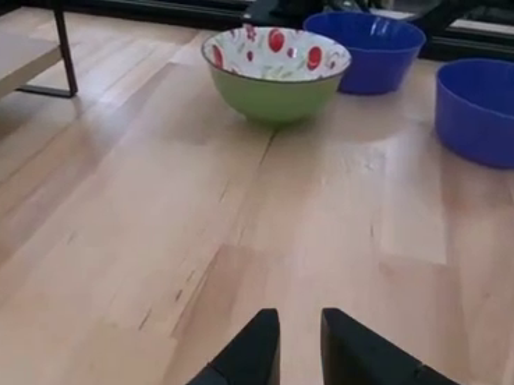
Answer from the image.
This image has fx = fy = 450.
side-to-side offset of the blue bowl at pixel (482, 126) from fingertips
[centimeters] -> 15.6 cm to the right
how far till the fingertips are even with the blue bowl at pixel (482, 126)
[centimeters] -> About 25.5 cm
Looking through the wrist camera, do I go up or down to face the blue bowl at pixel (482, 126) head-on? -> Up
